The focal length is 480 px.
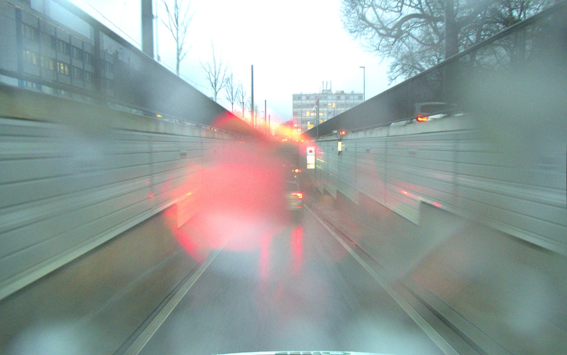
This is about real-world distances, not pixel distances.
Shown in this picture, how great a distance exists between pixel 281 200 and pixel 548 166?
42.7 ft

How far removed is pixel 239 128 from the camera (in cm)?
2628

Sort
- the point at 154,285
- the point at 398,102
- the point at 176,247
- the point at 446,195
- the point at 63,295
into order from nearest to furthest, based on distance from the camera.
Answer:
the point at 63,295 → the point at 154,285 → the point at 446,195 → the point at 176,247 → the point at 398,102

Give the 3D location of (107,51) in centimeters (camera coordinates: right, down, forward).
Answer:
(-231, -150, 611)

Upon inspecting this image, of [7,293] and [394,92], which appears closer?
[7,293]

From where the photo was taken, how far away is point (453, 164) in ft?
25.9

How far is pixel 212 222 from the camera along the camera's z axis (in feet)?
45.6

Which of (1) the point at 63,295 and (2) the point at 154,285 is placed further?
(2) the point at 154,285

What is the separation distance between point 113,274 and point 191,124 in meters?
5.92

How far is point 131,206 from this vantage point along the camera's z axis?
6278mm

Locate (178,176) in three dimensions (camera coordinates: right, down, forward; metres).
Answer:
(-2.15, 0.04, 9.39)

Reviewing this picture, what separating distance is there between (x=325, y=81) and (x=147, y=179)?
3075cm

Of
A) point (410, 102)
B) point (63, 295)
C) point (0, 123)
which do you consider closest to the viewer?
point (0, 123)

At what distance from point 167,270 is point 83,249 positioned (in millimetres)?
2724

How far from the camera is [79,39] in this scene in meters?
5.26

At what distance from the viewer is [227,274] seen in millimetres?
7270

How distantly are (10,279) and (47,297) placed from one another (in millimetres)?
575

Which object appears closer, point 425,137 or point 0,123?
point 0,123

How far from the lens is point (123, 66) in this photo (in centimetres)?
675

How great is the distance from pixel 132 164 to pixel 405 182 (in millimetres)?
6469

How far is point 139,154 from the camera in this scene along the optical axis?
22.1 ft

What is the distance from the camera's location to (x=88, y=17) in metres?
5.54

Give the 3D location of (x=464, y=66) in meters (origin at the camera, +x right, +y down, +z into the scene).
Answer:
(2.93, -1.70, 7.89)
